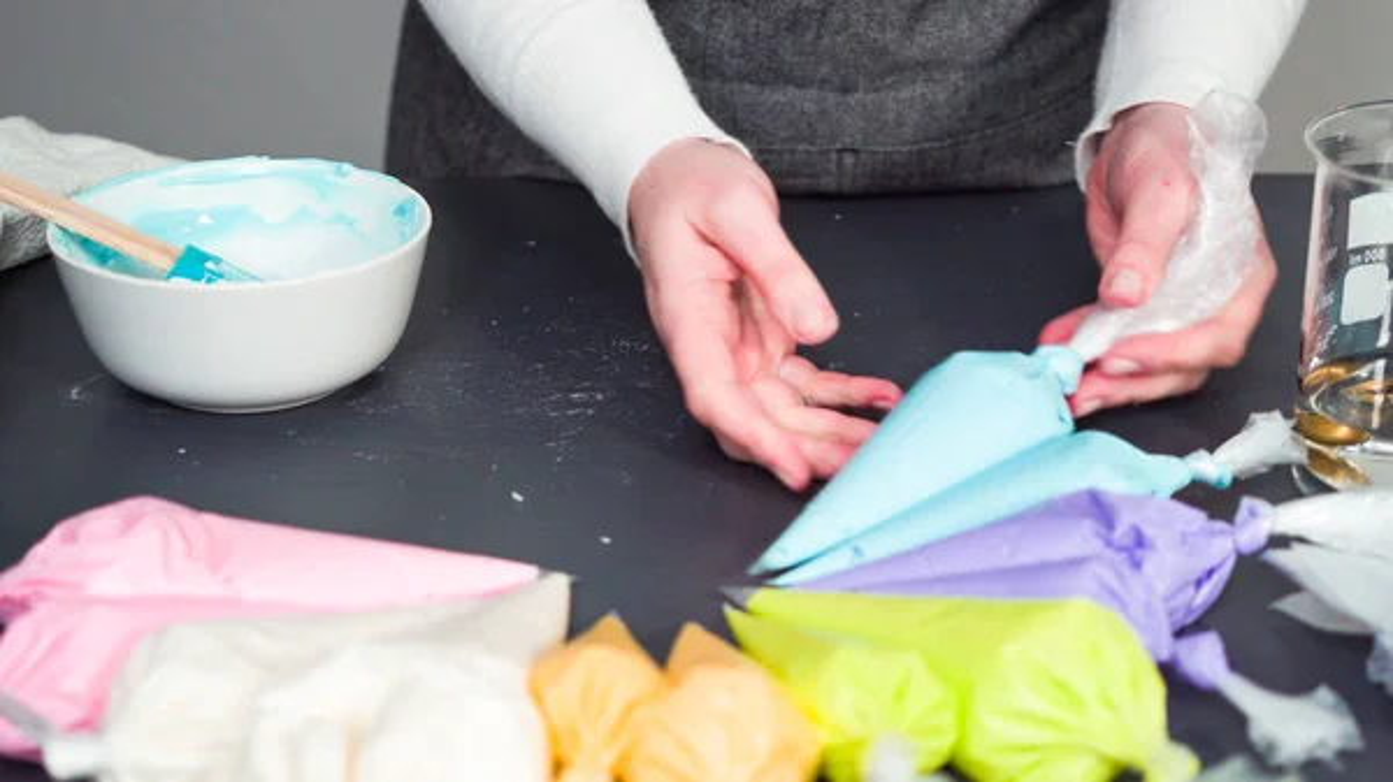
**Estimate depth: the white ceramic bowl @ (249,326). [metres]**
1.217

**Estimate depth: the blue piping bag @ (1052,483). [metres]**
1.154

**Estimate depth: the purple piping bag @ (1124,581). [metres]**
1.081

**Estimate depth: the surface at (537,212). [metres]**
1.483

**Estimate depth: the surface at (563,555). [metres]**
1.143

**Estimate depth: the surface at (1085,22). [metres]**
1.550

